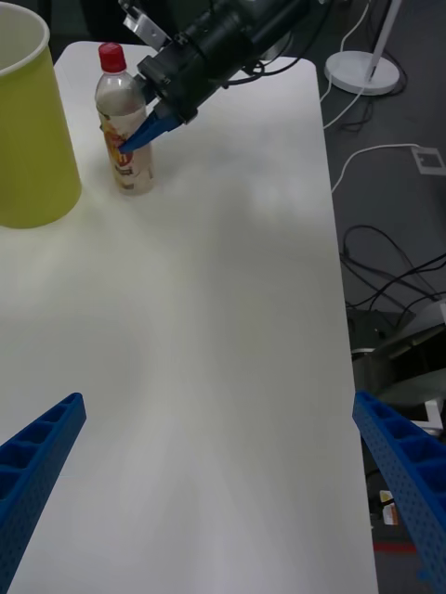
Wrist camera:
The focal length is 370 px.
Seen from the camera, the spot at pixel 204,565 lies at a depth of 33 cm.
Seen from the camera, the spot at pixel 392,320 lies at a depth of 132 cm.
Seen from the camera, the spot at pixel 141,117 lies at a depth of 48 cm.
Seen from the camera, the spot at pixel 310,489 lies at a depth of 36 cm.
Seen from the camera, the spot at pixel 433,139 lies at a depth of 202 cm.
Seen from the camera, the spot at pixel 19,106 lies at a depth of 41 cm.
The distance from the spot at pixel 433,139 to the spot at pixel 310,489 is 227 cm.
